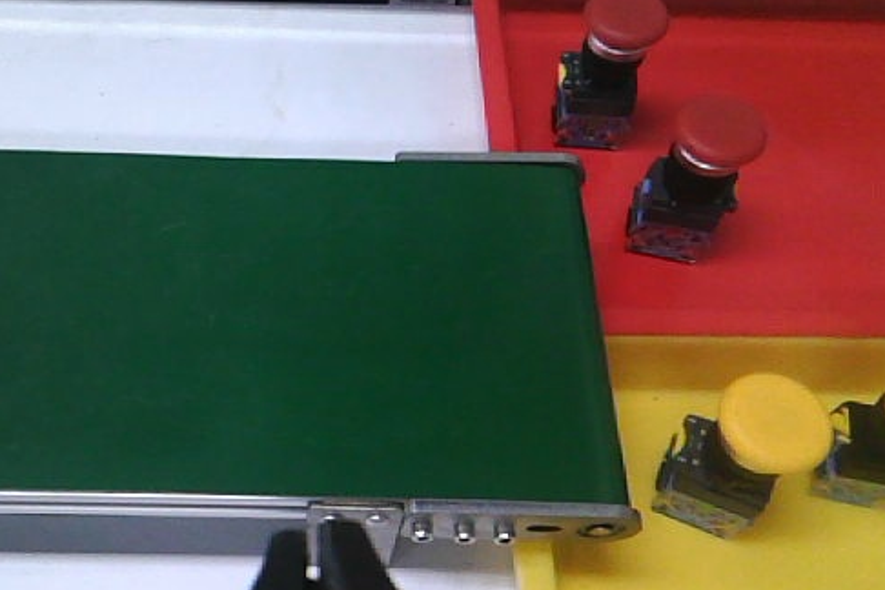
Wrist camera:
Given the location of the red tray @ [783, 28], the move that brings the yellow button @ [776, 428] there in camera terms is 10.2 cm right, 20.7 cm up and 19.6 cm forward.
The yellow button @ [776, 428], when compared with the red button @ [627, 17] in the photo, sits on the right.
Considering only the image's vertical axis, the way the yellow button @ [776, 428] lies from the red button @ [627, 17] is down.
